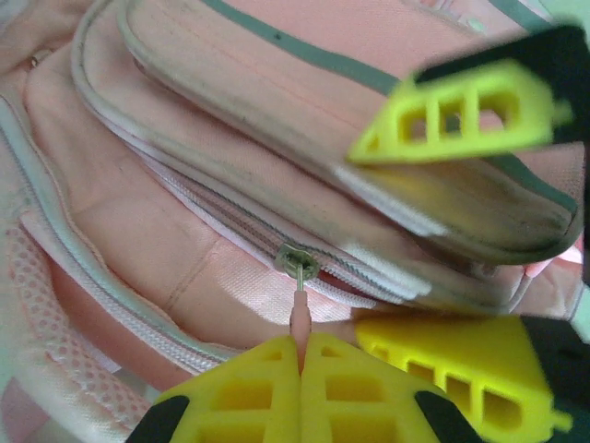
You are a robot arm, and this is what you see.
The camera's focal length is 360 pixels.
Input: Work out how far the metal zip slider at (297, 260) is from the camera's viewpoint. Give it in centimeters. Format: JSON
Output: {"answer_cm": 11.5}
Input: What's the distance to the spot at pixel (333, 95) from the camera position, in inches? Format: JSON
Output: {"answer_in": 5.9}
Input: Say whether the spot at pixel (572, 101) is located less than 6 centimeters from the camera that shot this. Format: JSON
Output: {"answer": false}
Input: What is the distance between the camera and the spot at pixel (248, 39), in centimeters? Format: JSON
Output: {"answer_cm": 15.9}
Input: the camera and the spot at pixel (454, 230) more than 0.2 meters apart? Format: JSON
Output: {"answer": false}
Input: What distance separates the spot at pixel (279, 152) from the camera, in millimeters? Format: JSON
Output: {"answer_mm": 130}
